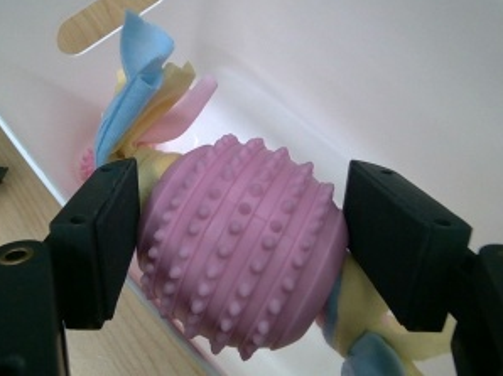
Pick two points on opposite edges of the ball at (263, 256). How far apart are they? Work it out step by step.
True size ≈ 4.8 cm
Edge pixels: (145, 206), (332, 285)
Size in the image = √((332 − 145)² + (285 − 206)²) = 203 px
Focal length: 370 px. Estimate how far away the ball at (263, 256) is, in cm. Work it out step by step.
Depth = focal length × true size ÷ size in the image = 370 × 4.8 ÷ 203 = 8.7 cm
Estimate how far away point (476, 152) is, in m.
0.195
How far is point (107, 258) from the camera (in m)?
0.073
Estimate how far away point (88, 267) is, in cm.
6.9
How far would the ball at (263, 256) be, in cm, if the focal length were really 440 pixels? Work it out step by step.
Depth = focal length × true size ÷ size in the image = 440 × 4.8 ÷ 203 = 10.4 cm
